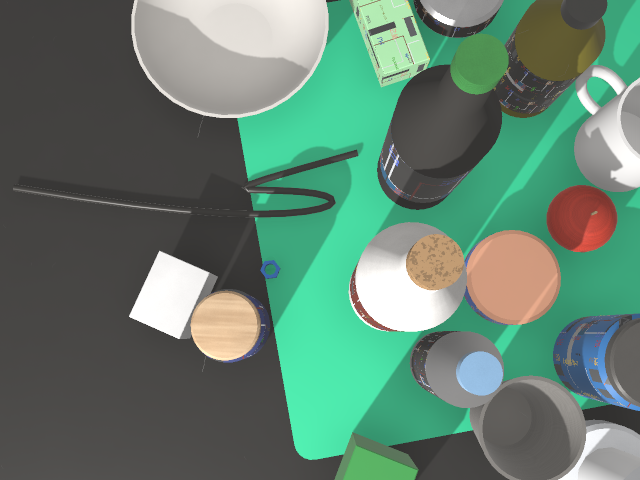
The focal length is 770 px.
- the jar near [230, 325] real width (cm): 6.8
